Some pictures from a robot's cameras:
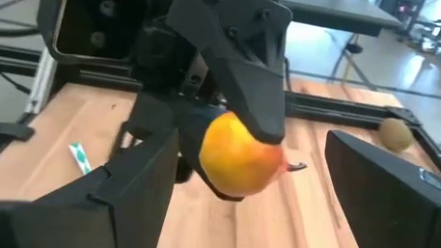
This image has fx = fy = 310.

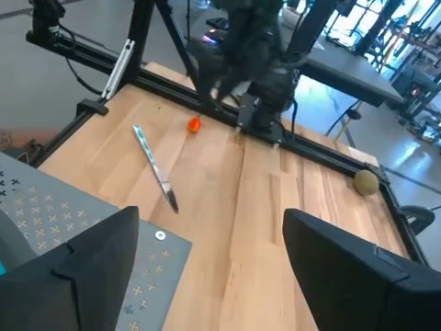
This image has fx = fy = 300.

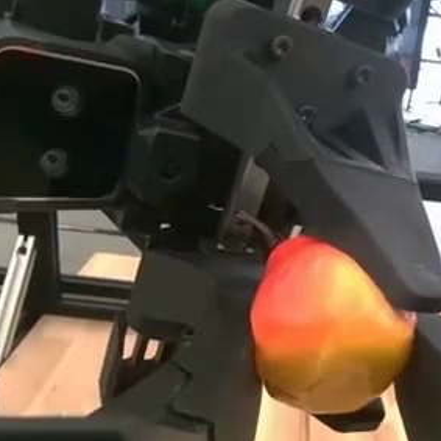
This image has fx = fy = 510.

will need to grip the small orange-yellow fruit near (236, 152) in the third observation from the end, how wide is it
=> 28mm
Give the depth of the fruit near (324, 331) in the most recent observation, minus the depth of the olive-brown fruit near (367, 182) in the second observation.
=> -648mm
